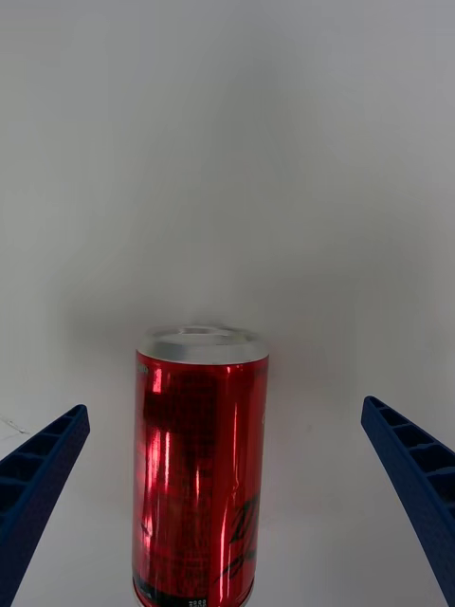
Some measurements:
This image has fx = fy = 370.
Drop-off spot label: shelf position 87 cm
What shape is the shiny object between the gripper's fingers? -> It is a tall cylinder.
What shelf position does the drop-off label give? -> 87 cm
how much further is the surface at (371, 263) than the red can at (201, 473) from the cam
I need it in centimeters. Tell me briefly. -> Approximately 3.5 cm.
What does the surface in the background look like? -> A plain, pale gray-white surface
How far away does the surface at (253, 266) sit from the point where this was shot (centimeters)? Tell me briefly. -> Roughly 16.9 cm from the viewpoint.
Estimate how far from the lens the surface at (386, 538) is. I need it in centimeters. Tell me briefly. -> Close to 17.5 cm.
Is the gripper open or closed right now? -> The gripper is open, with its two fingers spread apart.
